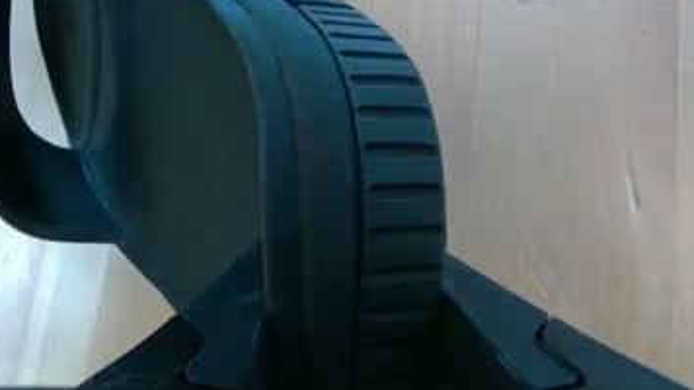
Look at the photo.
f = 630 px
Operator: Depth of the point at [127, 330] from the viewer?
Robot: 22.0 centimetres
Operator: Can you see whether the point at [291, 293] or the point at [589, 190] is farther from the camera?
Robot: the point at [589, 190]
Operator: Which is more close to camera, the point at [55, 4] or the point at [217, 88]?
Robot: the point at [217, 88]
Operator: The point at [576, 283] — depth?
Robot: 15.0 centimetres
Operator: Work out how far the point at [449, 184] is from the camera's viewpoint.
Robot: 17.1 centimetres
